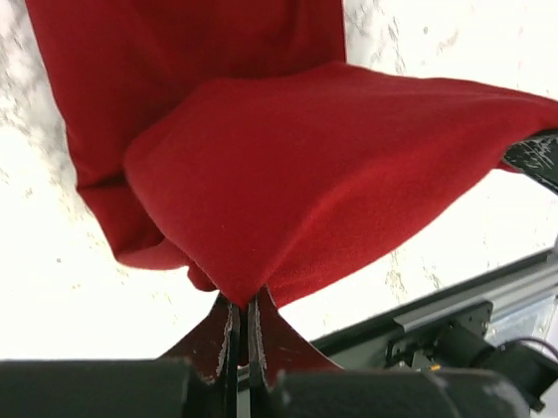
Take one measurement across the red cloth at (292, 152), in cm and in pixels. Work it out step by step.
True size ~ 24.3 cm
Edge pixels: (71, 152), (502, 152)
Apparent size = 502 - 71 = 431 px
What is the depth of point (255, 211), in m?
0.139
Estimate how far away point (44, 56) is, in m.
0.228
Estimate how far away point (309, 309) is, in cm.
42.1
